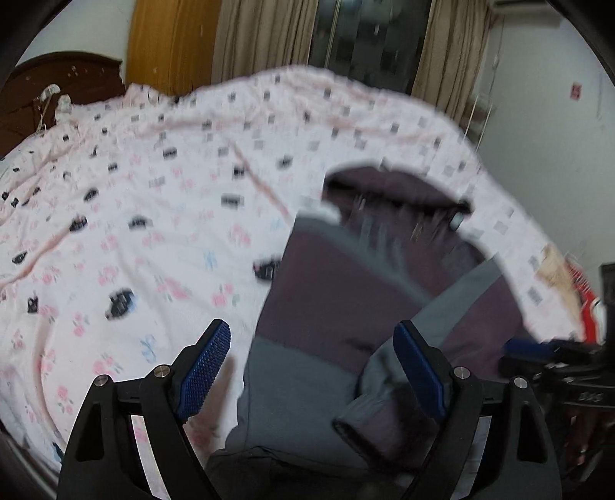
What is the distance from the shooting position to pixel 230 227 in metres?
0.24

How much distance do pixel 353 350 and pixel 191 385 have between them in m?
0.09

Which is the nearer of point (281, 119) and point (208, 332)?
point (208, 332)

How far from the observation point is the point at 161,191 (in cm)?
28.6

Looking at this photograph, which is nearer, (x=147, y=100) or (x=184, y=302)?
(x=184, y=302)

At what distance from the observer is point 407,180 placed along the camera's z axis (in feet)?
1.13

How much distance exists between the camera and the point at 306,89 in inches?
26.81

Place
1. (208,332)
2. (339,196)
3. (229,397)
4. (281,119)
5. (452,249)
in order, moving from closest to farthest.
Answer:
(208,332) → (229,397) → (452,249) → (339,196) → (281,119)

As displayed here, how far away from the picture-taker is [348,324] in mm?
143

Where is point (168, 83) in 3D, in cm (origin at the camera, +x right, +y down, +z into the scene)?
(-88.7, -112.8, 98.7)

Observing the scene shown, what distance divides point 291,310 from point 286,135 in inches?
21.05

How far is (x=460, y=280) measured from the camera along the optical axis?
7.74 inches

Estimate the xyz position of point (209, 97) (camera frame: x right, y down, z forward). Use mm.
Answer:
(-338, -557, 614)

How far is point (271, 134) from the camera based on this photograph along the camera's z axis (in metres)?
0.55

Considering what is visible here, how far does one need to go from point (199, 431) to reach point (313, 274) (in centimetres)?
12.9

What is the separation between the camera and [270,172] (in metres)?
0.37

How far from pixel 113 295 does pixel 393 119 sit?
86.6cm
